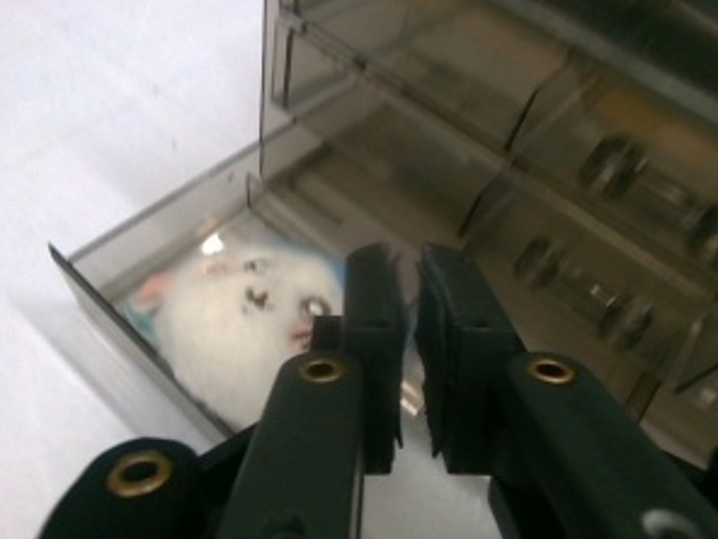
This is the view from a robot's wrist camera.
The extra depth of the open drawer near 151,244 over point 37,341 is 0.03 meters.
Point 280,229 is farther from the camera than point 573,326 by 0.05 meters.
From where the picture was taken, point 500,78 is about 0.12 meters away.
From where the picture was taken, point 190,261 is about 0.18 meters away.
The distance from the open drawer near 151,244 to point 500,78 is 0.13 meters.
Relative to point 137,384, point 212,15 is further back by 0.11 meters.
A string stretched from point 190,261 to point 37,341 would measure 0.05 meters.
